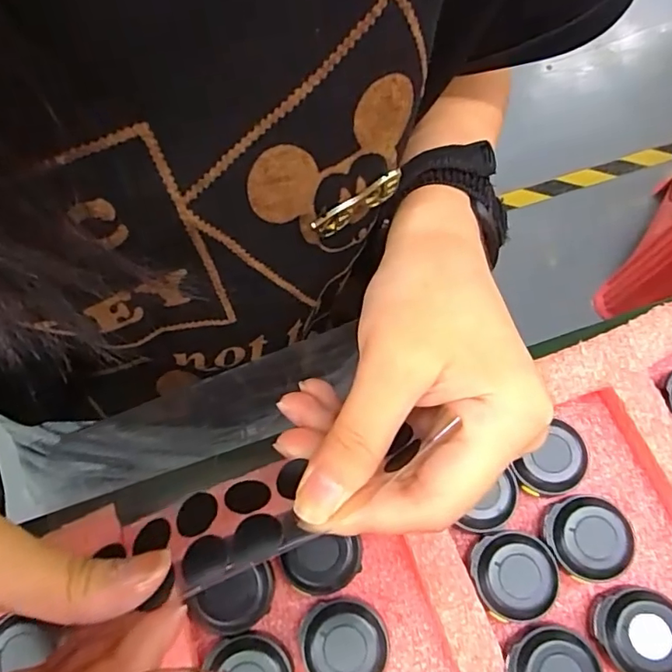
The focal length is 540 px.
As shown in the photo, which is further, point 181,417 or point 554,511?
point 181,417

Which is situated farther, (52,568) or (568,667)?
(568,667)

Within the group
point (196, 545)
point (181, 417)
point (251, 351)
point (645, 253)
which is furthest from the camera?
point (645, 253)

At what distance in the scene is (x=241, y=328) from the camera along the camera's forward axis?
21.7cm

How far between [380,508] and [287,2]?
132mm

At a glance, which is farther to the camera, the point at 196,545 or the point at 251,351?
the point at 251,351

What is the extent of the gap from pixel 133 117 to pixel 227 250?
0.051m

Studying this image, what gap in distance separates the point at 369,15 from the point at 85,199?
3.55 inches

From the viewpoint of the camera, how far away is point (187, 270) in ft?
0.601

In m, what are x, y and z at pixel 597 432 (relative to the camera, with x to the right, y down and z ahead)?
(0.104, 0.038, 0.213)

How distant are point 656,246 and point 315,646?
0.973 m

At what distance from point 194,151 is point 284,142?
1.01 inches

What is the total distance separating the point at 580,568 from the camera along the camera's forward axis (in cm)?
18.7

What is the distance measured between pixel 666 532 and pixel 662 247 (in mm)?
866

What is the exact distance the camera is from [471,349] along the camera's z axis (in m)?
0.152

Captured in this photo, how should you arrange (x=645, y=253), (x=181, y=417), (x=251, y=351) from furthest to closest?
(x=645, y=253) → (x=181, y=417) → (x=251, y=351)

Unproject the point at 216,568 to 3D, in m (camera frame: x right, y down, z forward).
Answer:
(-0.032, 0.063, 0.145)

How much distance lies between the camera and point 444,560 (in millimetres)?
188

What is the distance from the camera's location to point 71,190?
0.146 m

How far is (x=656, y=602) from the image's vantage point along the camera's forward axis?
18.1cm

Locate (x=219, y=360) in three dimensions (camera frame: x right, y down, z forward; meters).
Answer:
(-0.050, 0.011, 0.229)

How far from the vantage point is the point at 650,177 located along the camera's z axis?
1.285 m

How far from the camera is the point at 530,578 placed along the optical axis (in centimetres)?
18.3
